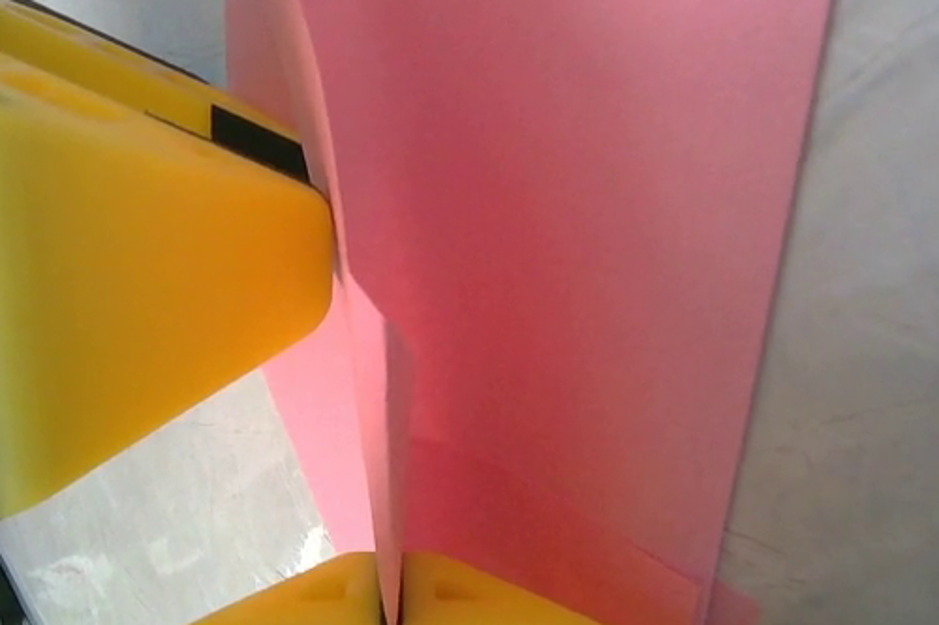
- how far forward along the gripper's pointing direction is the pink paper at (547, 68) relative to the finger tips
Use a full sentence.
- Only counting the approach direction, the pink paper at (547, 68) is forward of the fingertip plane by 1.5cm.
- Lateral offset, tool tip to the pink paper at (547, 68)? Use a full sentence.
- For the fingers to line up with the pink paper at (547, 68), the hand should shift 1.6cm right.
